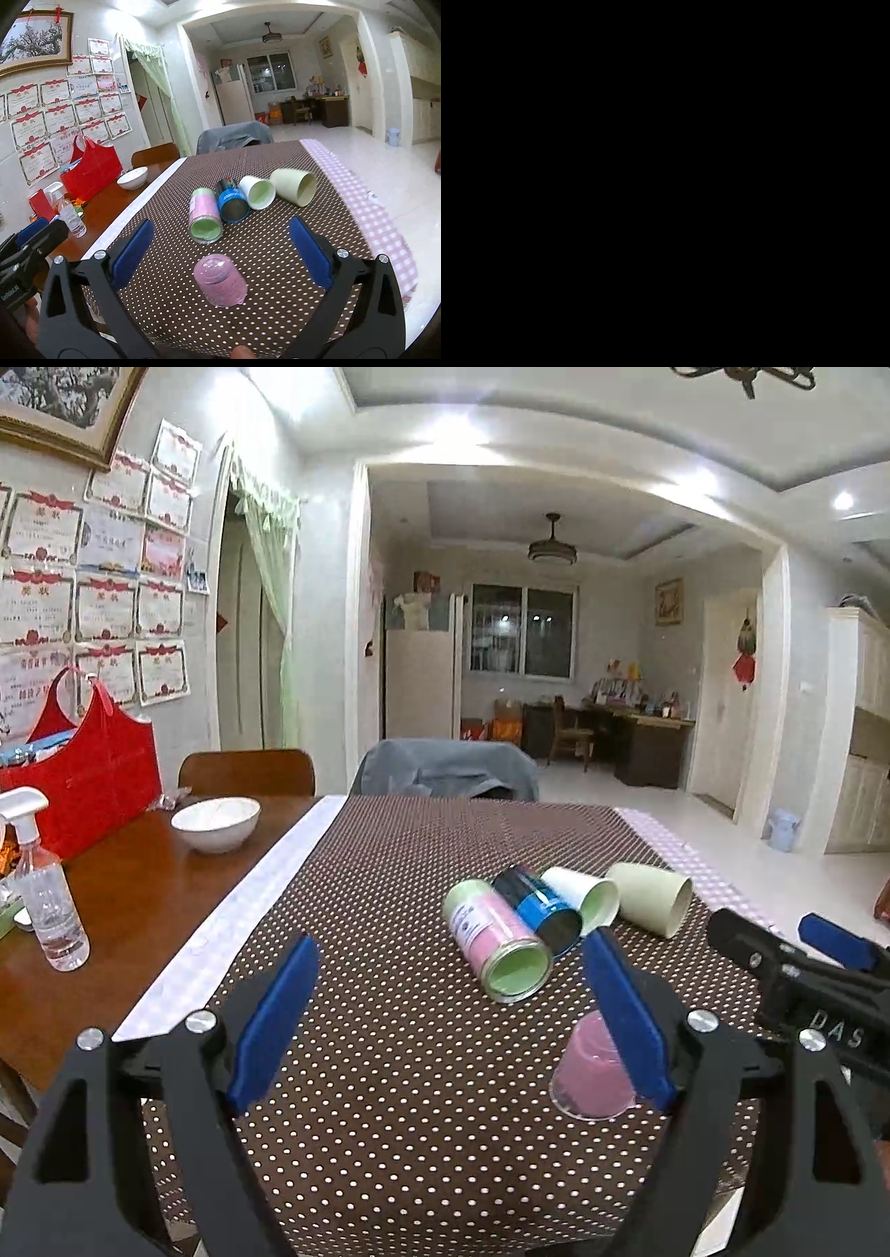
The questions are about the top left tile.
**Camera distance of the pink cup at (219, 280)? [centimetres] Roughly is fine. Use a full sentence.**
Looking through the camera, the pink cup at (219, 280) is about 18cm away.

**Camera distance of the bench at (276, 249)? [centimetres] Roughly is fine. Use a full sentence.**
Looking through the camera, the bench at (276, 249) is about 28cm away.

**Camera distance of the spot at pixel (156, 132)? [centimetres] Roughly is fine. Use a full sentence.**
Looking through the camera, the spot at pixel (156, 132) is about 244cm away.

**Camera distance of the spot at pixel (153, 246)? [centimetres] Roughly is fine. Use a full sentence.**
Looking through the camera, the spot at pixel (153, 246) is about 35cm away.

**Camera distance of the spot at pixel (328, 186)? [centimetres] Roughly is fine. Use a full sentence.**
Looking through the camera, the spot at pixel (328, 186) is about 40cm away.

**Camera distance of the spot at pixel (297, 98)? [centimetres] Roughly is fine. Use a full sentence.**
Looking through the camera, the spot at pixel (297, 98) is about 416cm away.

